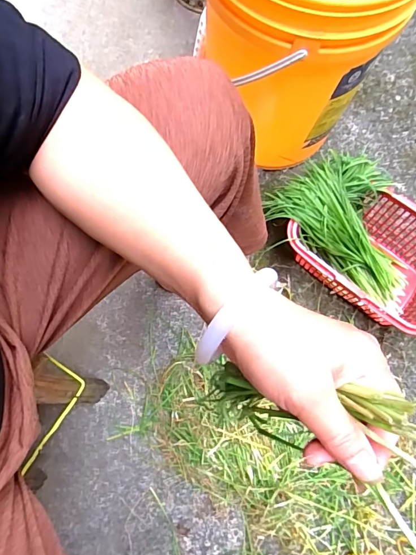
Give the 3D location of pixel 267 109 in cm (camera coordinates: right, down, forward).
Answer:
(9.3, -26.4, 62.4)

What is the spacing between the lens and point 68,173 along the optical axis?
0.800ft

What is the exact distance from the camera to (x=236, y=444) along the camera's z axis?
63.0cm

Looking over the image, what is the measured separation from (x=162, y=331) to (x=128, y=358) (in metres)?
0.076

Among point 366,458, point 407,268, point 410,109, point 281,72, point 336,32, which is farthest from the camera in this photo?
point 410,109

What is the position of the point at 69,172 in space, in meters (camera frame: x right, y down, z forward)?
(-0.085, -0.064, 0.244)

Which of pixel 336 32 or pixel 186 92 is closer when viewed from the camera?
pixel 186 92

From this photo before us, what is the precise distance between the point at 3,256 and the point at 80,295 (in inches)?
3.07

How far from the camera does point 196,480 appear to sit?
634 mm

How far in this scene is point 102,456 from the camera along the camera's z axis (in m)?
0.662

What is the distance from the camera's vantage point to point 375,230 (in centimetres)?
75.5

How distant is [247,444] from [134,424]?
19.3cm

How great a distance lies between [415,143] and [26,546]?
3.035 feet

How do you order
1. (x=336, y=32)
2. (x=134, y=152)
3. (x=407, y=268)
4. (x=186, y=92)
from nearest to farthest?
1. (x=134, y=152)
2. (x=186, y=92)
3. (x=336, y=32)
4. (x=407, y=268)

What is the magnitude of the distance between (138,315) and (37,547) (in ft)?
1.402

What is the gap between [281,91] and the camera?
574mm

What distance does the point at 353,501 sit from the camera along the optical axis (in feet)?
2.061

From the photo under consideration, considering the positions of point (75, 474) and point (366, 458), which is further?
point (75, 474)

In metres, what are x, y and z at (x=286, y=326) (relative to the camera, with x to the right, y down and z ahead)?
(0.043, 0.027, 0.215)

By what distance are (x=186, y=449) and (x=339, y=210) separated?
0.468m

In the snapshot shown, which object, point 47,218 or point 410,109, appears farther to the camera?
point 410,109

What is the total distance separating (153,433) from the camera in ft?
2.171

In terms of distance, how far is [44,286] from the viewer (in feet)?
1.171
